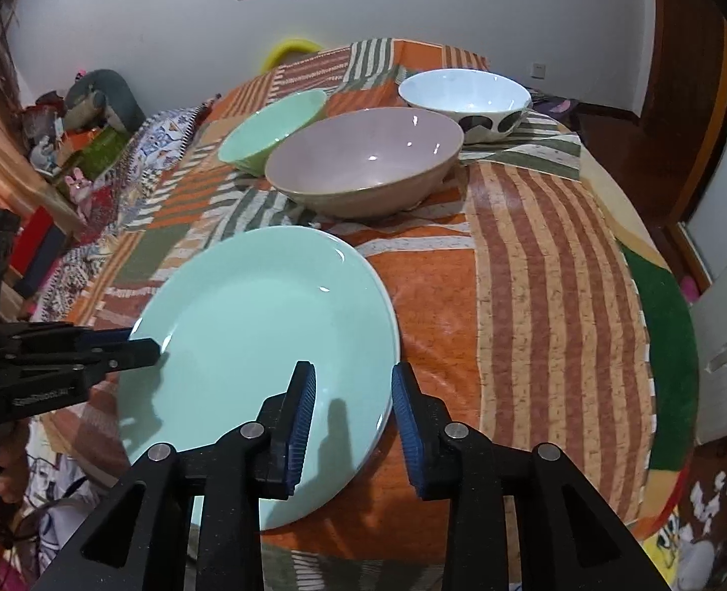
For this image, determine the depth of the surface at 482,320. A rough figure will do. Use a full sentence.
The image puts the surface at 482,320 at a depth of 17 centimetres.
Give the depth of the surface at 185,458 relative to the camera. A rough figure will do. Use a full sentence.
The image puts the surface at 185,458 at a depth of 6 centimetres.
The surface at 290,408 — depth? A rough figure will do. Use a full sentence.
The camera is separated from the surface at 290,408 by 9 centimetres.
